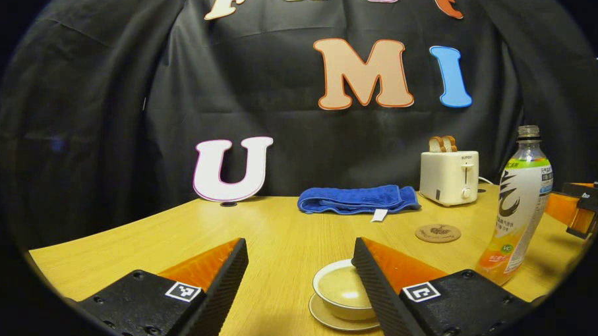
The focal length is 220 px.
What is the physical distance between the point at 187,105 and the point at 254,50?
1.225 ft

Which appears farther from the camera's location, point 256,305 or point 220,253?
point 256,305

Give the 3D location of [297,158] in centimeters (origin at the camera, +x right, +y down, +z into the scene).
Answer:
(-0.5, -3.7, 73.4)

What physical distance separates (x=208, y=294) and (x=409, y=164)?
0.727 m

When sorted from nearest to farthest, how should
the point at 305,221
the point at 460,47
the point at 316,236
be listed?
1. the point at 316,236
2. the point at 305,221
3. the point at 460,47

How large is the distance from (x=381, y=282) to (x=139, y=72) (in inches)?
35.58

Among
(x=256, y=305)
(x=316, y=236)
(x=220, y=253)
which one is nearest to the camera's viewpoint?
(x=220, y=253)

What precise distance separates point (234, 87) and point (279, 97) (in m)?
0.200

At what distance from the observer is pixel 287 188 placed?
750 millimetres

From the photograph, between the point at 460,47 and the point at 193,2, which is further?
the point at 193,2

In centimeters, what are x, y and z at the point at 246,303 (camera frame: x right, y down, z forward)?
(-5.5, 16.4, 17.5)

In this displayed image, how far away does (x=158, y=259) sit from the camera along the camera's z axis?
0.229 m

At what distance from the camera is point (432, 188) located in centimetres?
50.8

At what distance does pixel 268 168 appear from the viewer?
759 mm

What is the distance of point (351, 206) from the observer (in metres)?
0.506

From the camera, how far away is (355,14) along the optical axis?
624 mm

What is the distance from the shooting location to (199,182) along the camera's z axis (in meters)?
0.656

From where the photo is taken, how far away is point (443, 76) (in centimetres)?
58.3

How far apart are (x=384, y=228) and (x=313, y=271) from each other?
20.0 cm

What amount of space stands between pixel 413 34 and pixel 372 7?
0.230 meters

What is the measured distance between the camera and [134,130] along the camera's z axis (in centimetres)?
56.4

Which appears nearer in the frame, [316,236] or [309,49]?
[316,236]

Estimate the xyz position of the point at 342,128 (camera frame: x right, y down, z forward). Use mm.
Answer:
(148, -150, 693)
